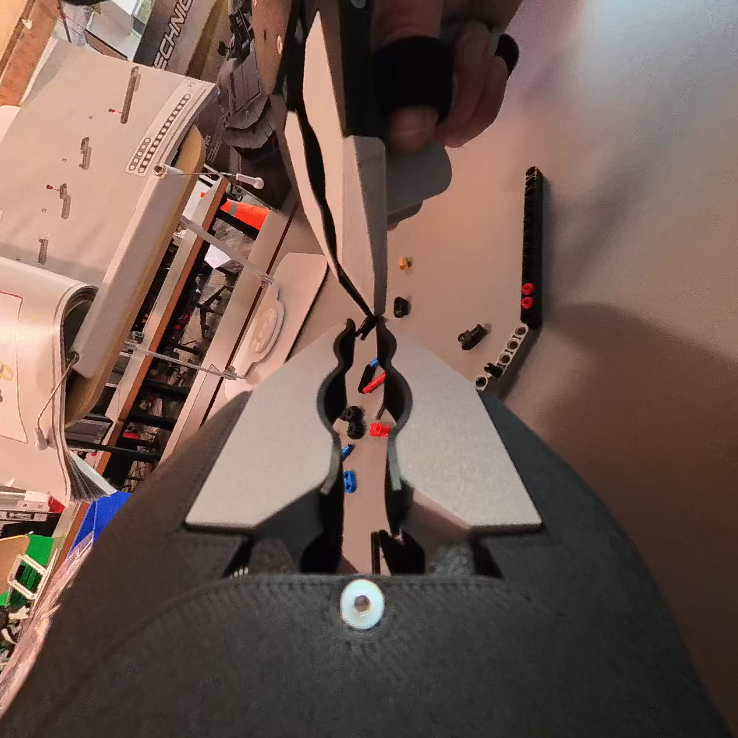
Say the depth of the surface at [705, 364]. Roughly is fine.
Depth: 5 in.

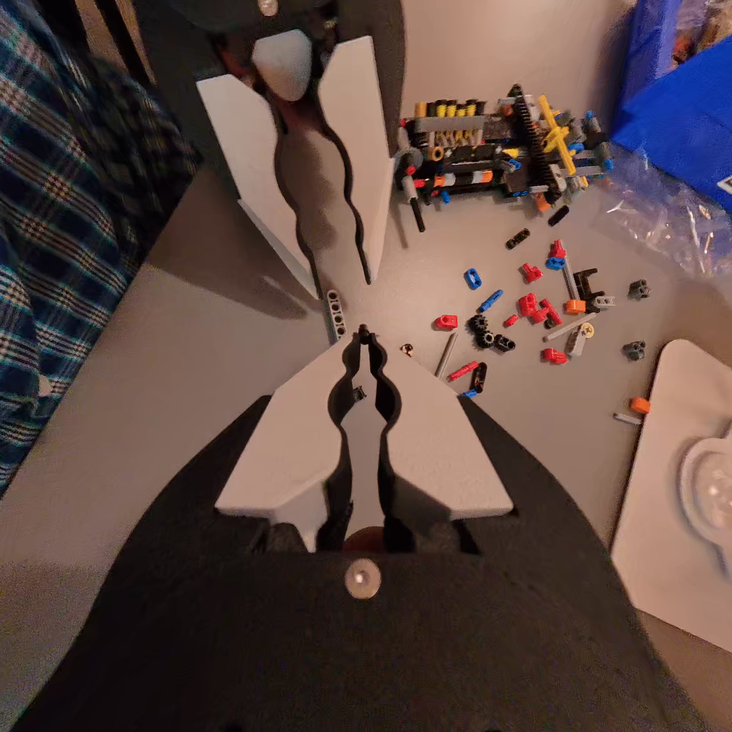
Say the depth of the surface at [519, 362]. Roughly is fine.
Depth: 9 in.

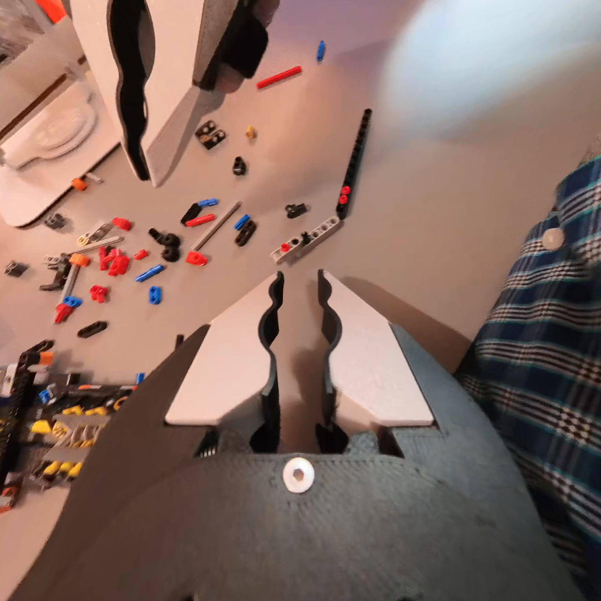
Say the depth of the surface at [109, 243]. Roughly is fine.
Depth: 9 in.

